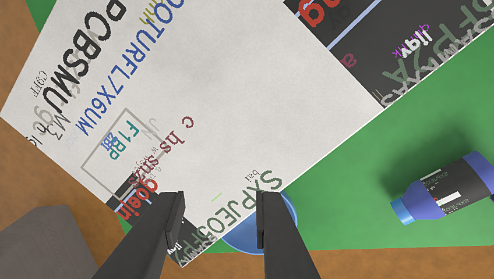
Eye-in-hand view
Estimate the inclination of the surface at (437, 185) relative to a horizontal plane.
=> 58°
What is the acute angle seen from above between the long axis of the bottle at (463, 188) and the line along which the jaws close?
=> 41°
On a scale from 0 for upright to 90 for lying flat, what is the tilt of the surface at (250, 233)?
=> 43°
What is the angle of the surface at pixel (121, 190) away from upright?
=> 90°
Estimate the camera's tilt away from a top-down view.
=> 25°
